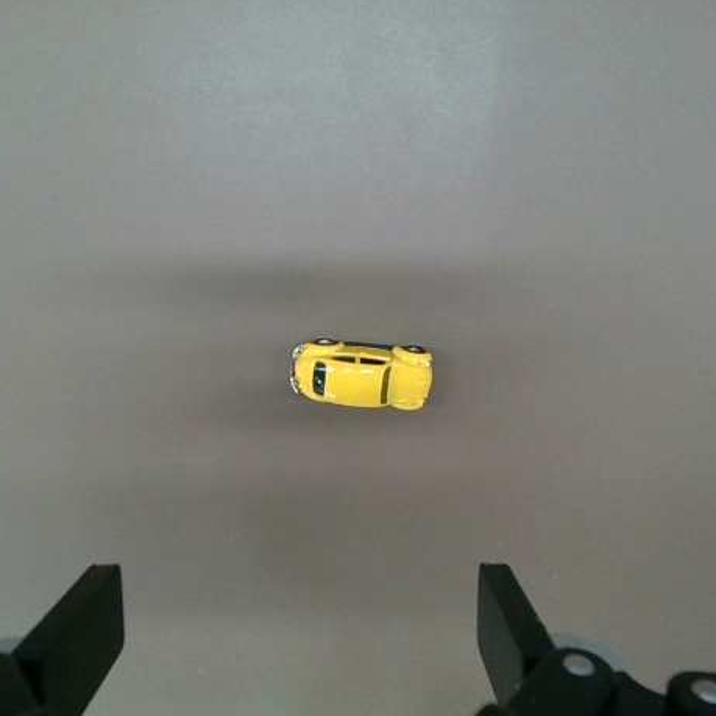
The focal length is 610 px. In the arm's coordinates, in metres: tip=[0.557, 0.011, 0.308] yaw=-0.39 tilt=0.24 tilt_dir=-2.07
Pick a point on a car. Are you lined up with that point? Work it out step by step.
Car: pixel (361, 375)
Going straight down, the gripper lands at: (336, 296)
Gap right in the image ≈ 0.018 m
Gap up in the image ≈ -0.051 m
Image right, in the arm's axes = (cos(yaw), sin(yaw)) = (cos(-0.39), sin(-0.39)) = (0.925, -0.380)
Image up, in the arm's axes = (-sin(yaw), cos(yaw)) = (0.380, 0.925)
Move = gap right × image right + gap up × image up = 0.018 × (0.925, -0.380) + (-0.051) × (0.380, 0.925) = (-0.003, -0.054) m
Goal = tip + move = (0.557, 0.011) + (-0.003, -0.054) = (0.554, -0.043) m
Distance to move = √((-0.003)² + (-0.054)²) = 0.054 m
Lined up (within 0.02 m)? 0.054 ≥ 0.02, so no
